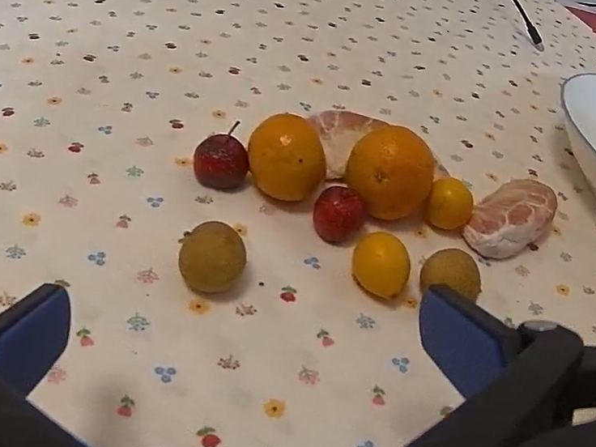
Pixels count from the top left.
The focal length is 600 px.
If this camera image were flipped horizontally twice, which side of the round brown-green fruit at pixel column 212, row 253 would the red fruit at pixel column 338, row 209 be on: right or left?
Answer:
right
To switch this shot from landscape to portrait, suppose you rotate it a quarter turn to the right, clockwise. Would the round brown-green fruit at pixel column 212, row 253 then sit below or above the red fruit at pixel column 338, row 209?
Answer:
above
